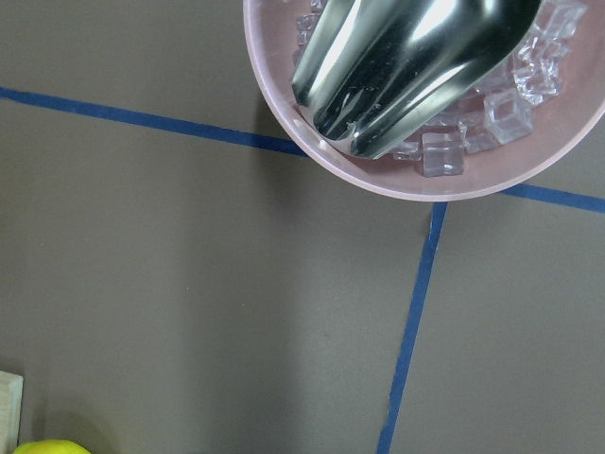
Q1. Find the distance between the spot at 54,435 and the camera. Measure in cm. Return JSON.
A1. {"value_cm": 37.7}

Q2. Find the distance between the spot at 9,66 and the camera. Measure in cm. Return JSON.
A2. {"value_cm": 34.0}

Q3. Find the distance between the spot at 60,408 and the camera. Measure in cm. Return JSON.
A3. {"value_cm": 37.3}

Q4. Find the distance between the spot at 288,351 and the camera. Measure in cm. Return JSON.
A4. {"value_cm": 35.2}

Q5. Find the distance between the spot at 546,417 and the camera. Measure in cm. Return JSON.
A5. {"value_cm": 34.2}

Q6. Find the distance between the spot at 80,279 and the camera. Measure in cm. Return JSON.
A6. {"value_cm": 35.8}

